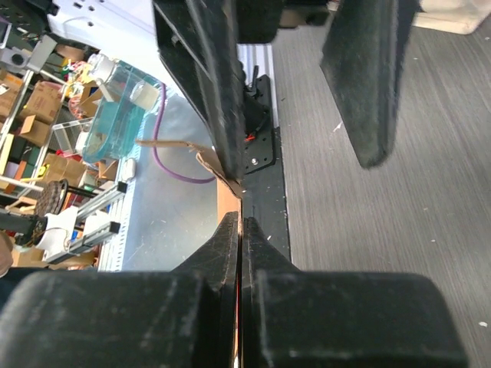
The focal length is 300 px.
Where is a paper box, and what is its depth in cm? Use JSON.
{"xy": [58, 168], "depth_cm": 255.3}
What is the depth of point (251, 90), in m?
0.585
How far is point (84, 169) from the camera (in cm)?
270.7
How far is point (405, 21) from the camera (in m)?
0.106
